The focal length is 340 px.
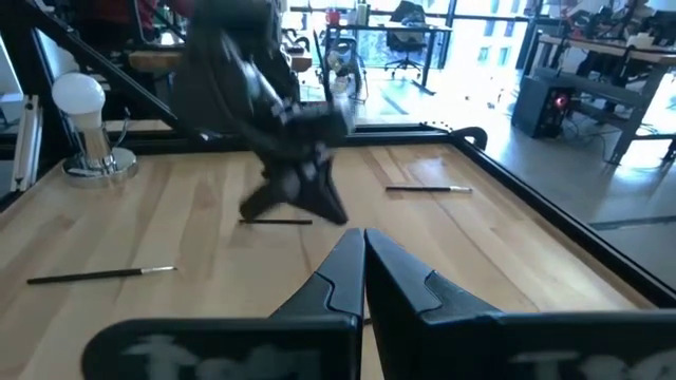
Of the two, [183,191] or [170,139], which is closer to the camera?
[183,191]

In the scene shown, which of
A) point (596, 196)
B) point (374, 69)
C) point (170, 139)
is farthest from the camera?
point (374, 69)

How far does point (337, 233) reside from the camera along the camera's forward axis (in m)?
0.44

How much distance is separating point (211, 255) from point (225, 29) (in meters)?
0.24

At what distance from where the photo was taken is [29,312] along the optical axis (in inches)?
12.22

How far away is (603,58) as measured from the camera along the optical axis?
3.09 metres

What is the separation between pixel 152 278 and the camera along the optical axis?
0.35 m

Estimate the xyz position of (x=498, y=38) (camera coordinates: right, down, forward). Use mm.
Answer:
(2011, -1849, 4241)

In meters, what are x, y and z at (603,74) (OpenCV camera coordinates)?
(2.435, -1.028, 3.097)

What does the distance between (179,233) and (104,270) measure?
0.09 meters

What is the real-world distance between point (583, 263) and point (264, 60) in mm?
430

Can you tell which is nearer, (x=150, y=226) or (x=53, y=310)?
(x=53, y=310)

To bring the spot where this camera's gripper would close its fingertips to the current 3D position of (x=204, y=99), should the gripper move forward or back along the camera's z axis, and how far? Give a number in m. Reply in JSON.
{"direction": "forward", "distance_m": 0.151}

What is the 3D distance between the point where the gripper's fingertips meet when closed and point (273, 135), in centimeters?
24.2

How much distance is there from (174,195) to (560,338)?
0.53 m

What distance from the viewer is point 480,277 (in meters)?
0.38

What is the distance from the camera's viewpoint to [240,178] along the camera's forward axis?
547 millimetres

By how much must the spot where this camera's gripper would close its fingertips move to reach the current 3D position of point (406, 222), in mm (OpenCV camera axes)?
(84, 29, 358)

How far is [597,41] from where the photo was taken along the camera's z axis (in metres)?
3.00

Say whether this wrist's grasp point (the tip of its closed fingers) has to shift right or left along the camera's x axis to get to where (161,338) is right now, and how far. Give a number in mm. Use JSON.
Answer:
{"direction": "left", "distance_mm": 28}

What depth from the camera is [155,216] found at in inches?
17.61

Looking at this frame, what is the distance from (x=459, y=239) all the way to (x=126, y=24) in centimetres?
182.8

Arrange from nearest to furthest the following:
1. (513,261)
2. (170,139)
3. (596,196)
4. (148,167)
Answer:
(513,261), (148,167), (170,139), (596,196)

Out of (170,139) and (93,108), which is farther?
(170,139)

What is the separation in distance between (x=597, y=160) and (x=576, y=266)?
3.02 meters

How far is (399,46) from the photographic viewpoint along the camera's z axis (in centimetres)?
438.8

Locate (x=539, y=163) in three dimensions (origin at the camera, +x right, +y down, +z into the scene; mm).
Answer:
(1602, -192, 2696)
